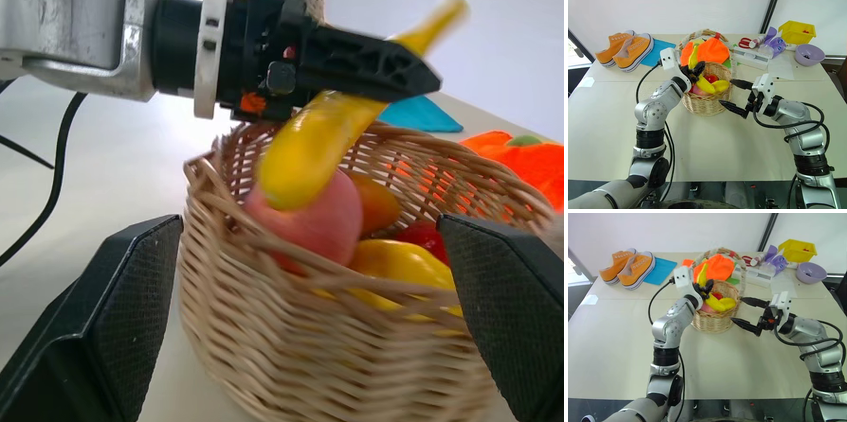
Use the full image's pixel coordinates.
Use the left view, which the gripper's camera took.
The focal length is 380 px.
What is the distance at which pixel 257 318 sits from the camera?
14.9 cm

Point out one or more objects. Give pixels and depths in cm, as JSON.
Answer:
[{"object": "long yellow banana", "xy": [319, 137], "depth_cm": 15.8}]

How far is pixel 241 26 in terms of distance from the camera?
0.515ft

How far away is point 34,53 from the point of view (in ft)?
0.48

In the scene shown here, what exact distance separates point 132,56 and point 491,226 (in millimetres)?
146

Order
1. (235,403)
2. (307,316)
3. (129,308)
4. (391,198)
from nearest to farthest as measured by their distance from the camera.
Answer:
(129,308) < (307,316) < (235,403) < (391,198)

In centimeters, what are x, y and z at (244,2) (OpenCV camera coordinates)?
(-1.5, -8.7, 15.5)

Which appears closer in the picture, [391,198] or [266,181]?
[266,181]

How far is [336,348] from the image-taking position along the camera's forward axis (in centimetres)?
13.5

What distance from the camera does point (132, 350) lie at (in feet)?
0.22

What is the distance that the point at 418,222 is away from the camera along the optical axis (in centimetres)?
28.1

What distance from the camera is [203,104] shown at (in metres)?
0.17

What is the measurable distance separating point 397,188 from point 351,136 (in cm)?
13.7

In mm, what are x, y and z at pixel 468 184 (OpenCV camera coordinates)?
(127, -18, 255)

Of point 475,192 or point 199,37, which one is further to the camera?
point 475,192

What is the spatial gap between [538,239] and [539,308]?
1.8cm

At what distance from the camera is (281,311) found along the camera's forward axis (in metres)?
0.14
